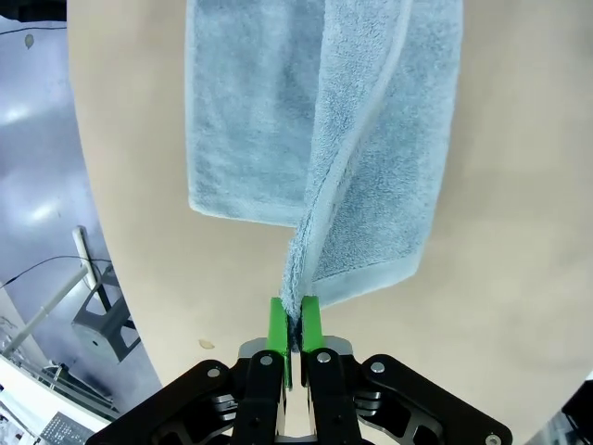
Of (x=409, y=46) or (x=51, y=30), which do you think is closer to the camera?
(x=409, y=46)

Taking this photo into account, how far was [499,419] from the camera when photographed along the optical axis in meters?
0.349

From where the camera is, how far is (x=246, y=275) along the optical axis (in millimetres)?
298

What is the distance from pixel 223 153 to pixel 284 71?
75 mm

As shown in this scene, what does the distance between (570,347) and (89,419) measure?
1126 millimetres

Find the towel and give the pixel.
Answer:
[371,138]

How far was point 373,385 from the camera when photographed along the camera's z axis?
9.4 centimetres

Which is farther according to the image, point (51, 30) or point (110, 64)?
point (51, 30)

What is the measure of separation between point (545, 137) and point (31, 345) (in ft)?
13.864

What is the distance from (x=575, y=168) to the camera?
0.186 meters

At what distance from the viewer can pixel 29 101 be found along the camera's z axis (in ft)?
4.134

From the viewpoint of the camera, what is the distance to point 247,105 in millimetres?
217

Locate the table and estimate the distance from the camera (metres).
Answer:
[519, 232], 0.223 metres

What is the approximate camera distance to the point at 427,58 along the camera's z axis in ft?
0.568

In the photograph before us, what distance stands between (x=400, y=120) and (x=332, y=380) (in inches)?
6.24

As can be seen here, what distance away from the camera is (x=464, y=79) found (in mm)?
181

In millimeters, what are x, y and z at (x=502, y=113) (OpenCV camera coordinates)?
(138, -77, 185)

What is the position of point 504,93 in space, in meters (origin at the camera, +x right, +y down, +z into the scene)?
(0.138, -0.089, 0.178)

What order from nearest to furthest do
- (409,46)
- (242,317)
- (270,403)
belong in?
(270,403) < (409,46) < (242,317)
